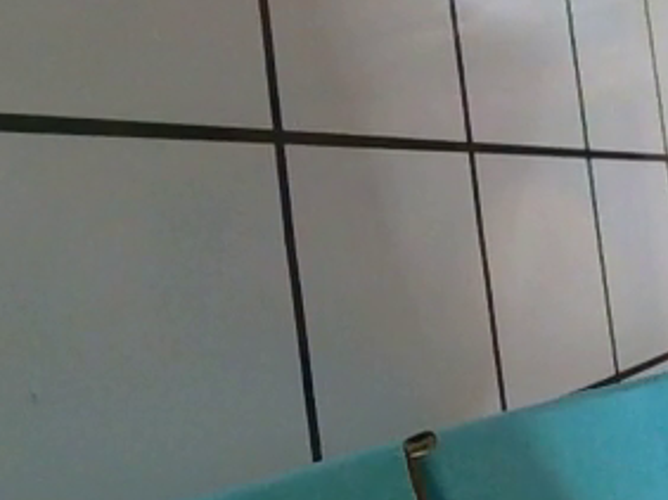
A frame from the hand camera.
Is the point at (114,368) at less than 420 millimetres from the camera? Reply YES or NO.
YES
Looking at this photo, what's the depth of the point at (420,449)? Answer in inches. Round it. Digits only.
4
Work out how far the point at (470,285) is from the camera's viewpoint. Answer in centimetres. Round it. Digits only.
33
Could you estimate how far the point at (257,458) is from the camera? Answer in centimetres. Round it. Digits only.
24
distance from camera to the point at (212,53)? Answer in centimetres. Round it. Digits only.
24
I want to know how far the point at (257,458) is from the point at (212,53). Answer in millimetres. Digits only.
104
